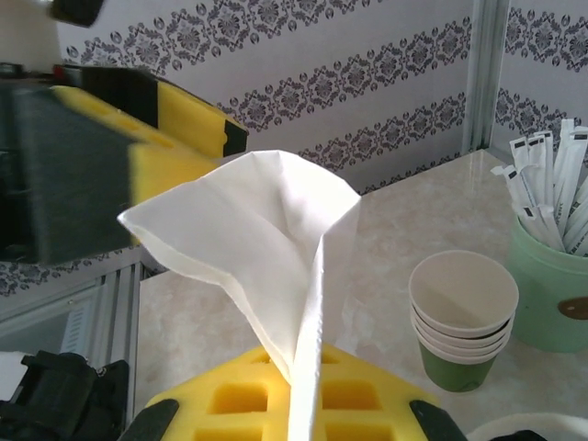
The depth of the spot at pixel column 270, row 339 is 7.2 centimeters.
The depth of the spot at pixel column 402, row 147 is 72.6 centimeters.
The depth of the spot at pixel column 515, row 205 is 35.6 centimeters.
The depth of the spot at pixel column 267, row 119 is 60.7 centimeters.
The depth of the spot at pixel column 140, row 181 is 11.7 centimeters.
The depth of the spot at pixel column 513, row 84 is 62.8 centimeters.
